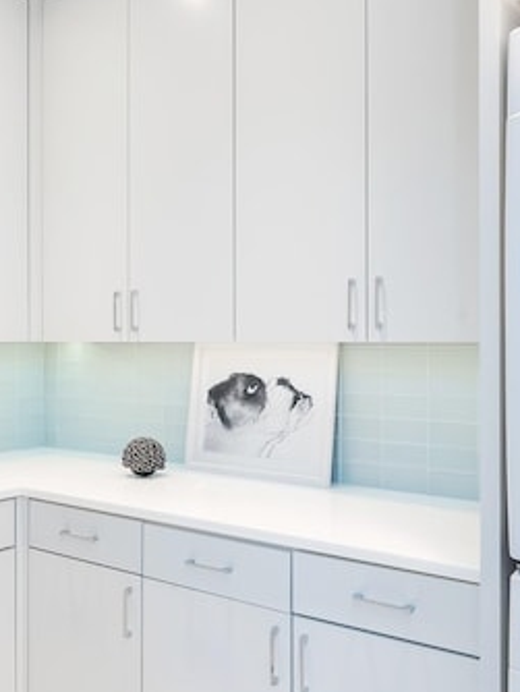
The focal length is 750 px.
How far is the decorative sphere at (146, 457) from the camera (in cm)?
250.0
